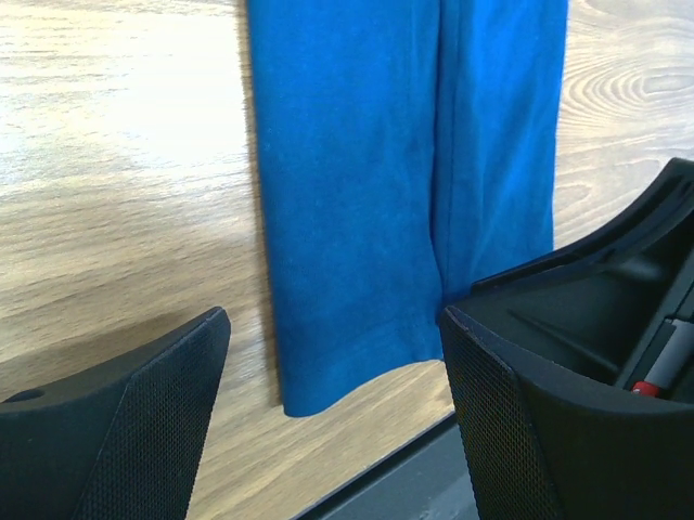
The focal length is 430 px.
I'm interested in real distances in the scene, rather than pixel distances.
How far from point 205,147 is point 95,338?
0.076 metres

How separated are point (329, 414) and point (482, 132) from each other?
0.573ft

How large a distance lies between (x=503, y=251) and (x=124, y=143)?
0.718 feet

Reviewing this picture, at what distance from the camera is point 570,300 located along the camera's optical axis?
0.575 feet

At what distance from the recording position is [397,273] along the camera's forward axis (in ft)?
0.693

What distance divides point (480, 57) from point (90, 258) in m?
0.210

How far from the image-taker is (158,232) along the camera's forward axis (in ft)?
0.487

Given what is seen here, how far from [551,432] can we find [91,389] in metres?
0.082

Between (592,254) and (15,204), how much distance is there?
206mm

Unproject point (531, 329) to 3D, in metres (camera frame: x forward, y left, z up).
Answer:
(0.187, -0.081, -0.029)

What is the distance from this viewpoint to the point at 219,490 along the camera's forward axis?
17.5 centimetres

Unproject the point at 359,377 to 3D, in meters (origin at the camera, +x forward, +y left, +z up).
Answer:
(0.203, -0.005, -0.054)

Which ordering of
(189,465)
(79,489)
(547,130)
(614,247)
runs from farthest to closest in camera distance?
(547,130), (614,247), (189,465), (79,489)

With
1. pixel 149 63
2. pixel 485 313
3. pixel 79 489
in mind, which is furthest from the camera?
pixel 485 313

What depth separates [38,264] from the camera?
0.422 feet

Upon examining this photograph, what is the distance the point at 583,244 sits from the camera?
7.50 inches

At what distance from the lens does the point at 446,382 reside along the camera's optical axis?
259mm

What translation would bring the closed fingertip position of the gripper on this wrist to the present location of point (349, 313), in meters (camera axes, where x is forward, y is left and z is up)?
(0.047, -0.006, -0.004)

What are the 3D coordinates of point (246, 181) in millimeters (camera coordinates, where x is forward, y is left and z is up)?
(166, 40, 33)

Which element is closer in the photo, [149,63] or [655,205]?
[149,63]

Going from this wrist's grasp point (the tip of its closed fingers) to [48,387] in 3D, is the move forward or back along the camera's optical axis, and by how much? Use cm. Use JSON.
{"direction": "back", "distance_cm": 6.7}

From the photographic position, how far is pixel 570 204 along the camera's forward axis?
0.323 metres

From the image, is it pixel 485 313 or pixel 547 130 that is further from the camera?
pixel 547 130

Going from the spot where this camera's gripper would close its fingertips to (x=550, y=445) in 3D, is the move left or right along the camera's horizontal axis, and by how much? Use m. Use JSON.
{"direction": "right", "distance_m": 0.040}

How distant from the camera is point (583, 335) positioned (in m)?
0.176

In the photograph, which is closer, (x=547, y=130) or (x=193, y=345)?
(x=193, y=345)

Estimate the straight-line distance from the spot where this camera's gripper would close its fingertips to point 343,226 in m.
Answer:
0.053
